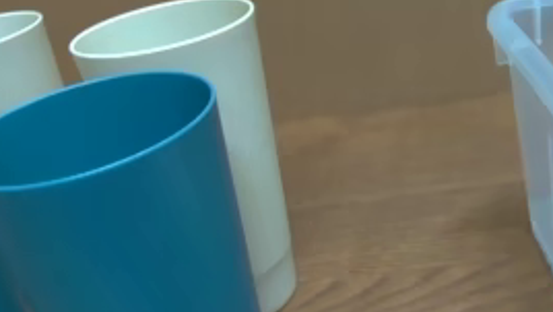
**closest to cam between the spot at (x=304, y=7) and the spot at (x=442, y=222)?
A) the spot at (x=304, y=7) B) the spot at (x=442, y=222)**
B

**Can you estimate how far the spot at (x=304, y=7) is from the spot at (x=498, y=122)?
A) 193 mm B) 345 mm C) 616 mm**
A

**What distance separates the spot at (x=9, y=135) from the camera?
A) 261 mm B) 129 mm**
A

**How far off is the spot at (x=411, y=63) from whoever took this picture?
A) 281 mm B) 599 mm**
B

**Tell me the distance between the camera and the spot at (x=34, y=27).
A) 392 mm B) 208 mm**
A

